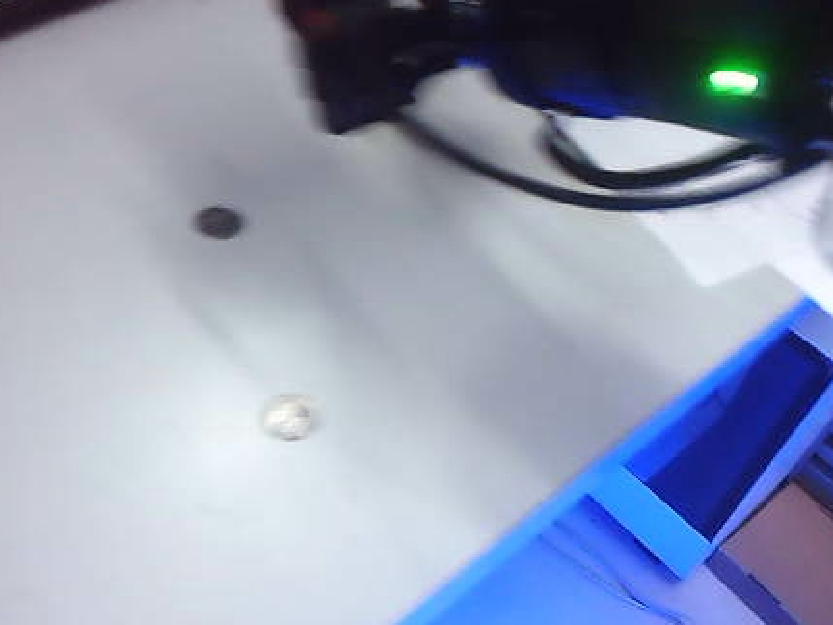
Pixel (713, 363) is 0.0 cm above the table.
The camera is 26.2 cm above the table.
